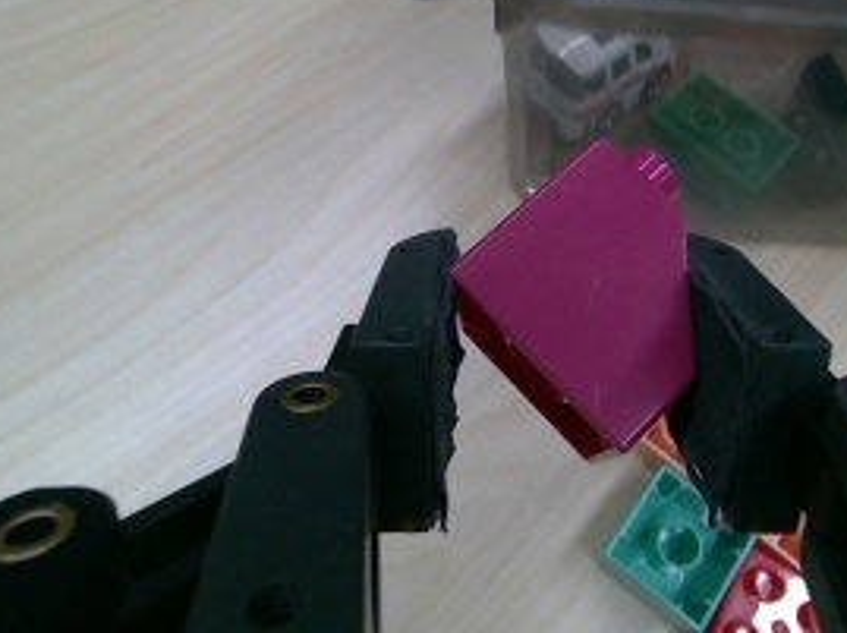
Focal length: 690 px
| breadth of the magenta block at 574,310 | 3.2 centimeters |
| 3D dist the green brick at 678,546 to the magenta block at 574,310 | 13.6 centimeters |
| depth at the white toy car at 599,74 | 18.0 centimeters |
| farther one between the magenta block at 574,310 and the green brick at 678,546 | The green brick |
